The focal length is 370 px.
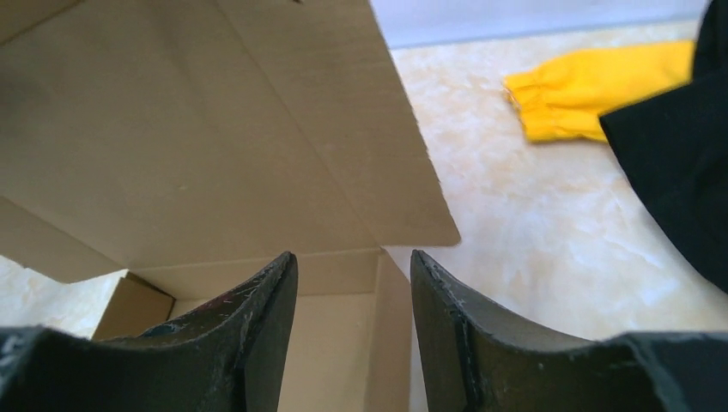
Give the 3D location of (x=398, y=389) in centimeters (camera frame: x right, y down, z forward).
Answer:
(2.2, 11.3, 23.2)

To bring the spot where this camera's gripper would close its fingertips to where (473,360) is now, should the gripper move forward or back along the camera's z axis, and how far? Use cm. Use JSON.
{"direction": "back", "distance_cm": 7.8}

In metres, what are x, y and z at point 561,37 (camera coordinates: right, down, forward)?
(0.196, -0.170, 0.365)

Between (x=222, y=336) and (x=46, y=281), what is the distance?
1.960 ft

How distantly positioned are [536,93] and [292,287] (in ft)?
0.898

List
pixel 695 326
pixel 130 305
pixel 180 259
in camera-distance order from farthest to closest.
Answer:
1. pixel 130 305
2. pixel 180 259
3. pixel 695 326

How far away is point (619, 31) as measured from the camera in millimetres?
341

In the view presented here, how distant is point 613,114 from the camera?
261 millimetres

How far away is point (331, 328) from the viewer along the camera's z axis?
0.957ft

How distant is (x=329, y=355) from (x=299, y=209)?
0.424ft

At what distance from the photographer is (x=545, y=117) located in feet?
0.977

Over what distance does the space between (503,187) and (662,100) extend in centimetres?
11.8

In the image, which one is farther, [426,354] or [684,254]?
[684,254]

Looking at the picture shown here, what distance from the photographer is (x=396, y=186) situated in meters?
0.182

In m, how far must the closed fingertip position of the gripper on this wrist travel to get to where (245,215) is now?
0.107

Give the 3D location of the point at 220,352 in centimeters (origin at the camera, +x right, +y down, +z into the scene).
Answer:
(-2.6, 2.6, 6.8)

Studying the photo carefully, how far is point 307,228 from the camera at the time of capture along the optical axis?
231 millimetres

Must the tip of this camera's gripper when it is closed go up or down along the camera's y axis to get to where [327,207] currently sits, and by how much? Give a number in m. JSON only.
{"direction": "up", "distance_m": 0.021}

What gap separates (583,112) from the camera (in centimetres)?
28.5

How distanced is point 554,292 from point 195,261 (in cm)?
26.7

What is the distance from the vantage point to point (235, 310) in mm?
87

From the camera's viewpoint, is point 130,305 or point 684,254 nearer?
point 684,254

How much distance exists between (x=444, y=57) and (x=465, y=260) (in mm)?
253

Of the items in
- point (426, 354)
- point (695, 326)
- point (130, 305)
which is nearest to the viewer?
point (426, 354)

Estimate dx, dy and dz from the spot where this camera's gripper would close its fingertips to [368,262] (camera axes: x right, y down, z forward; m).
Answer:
(0.007, 0.016, 0.106)

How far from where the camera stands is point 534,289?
0.811 feet
